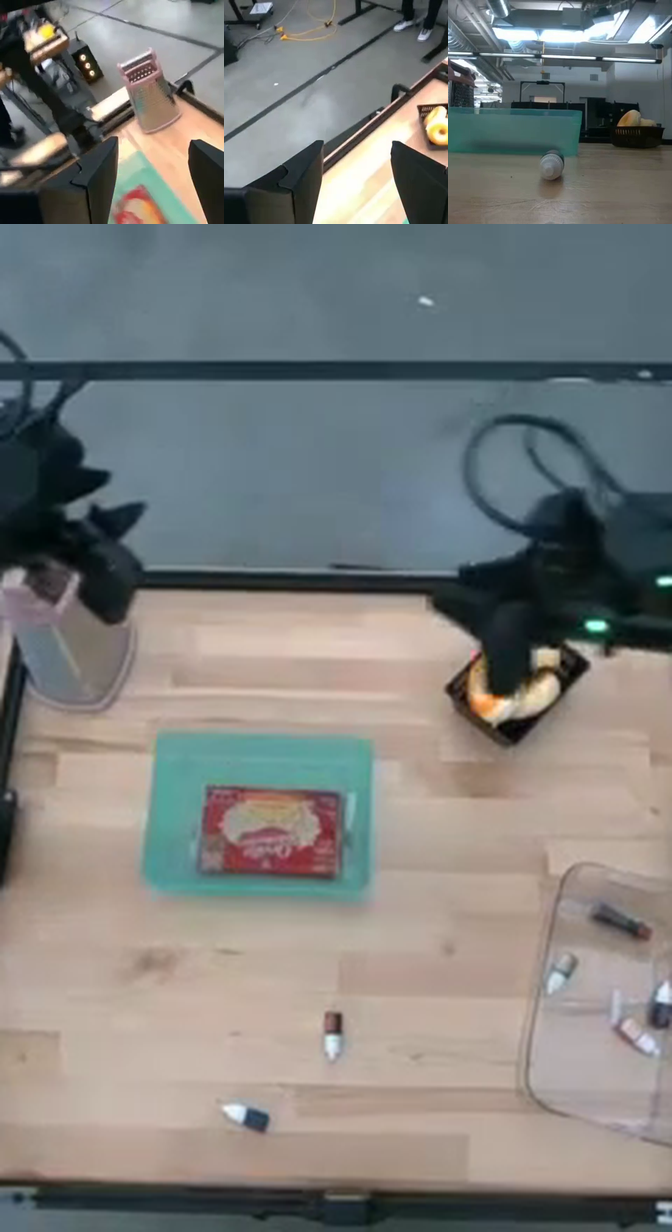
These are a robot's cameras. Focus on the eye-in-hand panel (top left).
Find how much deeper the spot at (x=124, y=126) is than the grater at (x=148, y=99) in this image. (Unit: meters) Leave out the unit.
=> 0.13
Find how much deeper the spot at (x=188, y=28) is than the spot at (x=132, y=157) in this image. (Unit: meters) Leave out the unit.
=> 2.08
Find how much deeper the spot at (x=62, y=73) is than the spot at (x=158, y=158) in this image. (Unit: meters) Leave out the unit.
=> 2.08
